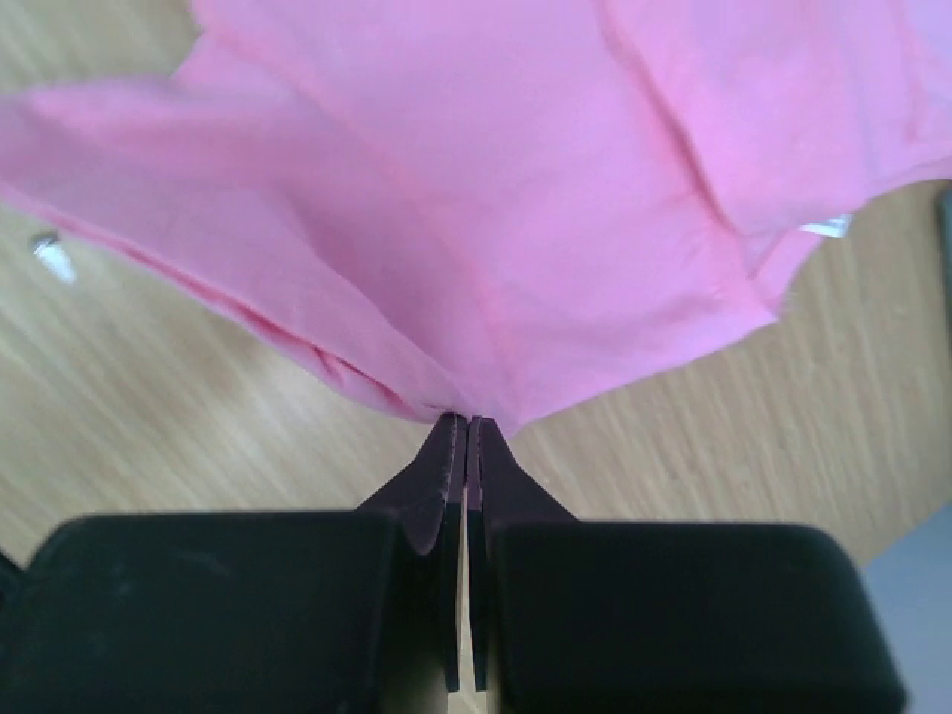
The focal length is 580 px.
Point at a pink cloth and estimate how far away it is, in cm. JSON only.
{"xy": [503, 208], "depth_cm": 25.6}
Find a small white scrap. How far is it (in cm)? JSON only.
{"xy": [48, 249], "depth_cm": 21.0}
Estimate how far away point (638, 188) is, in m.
0.273
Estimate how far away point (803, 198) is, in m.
0.259
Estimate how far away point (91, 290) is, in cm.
21.8
